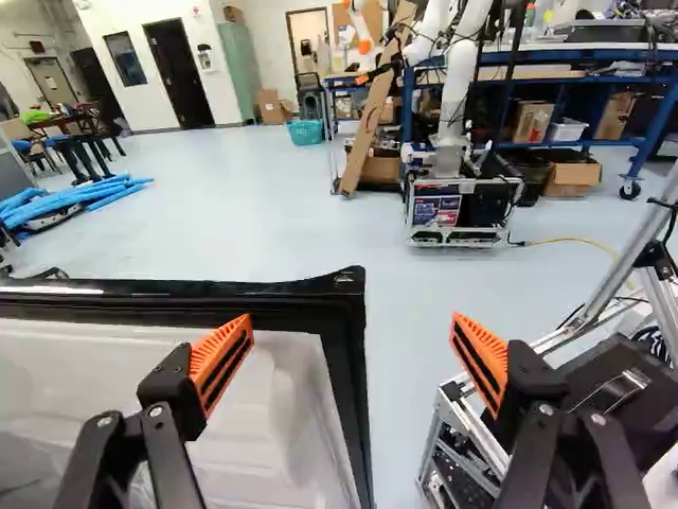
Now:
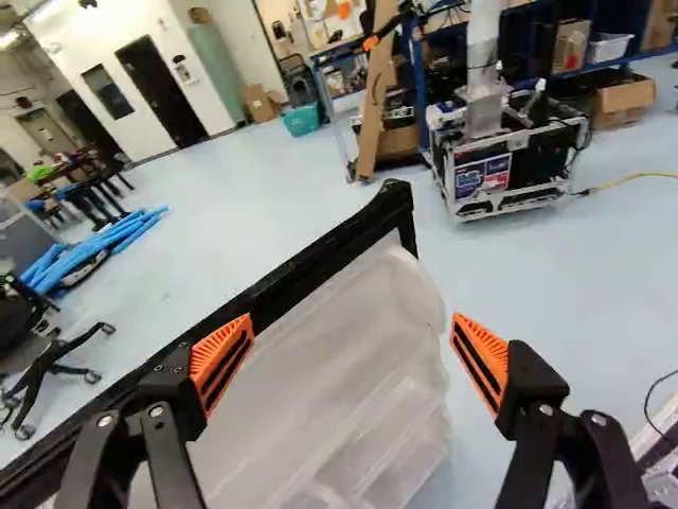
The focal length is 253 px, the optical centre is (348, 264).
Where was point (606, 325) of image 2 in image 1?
hidden
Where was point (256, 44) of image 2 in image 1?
[281, 54]
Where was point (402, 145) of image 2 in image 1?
[383, 173]
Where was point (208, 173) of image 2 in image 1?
[203, 157]
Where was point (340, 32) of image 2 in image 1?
[357, 64]
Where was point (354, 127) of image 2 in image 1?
[346, 147]
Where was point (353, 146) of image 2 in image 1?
[342, 164]
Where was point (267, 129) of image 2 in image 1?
[271, 132]
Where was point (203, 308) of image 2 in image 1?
[162, 274]
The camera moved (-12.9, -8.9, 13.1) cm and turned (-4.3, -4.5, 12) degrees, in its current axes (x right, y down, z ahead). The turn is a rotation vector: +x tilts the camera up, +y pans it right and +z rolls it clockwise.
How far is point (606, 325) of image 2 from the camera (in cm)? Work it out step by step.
Match in image 1: hidden, so can't triangulate
Depth ≈ 84.9 cm
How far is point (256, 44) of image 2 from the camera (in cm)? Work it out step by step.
Match in image 1: (281, 54)
Lens distortion: small
Without the rotation = (281, 54) rotated by (4.3, 4.5, -12) degrees = (253, 44)
Parallax in x = 253 - 256 = -3 px, too small to triangulate
Depth ≈ 547.3 cm
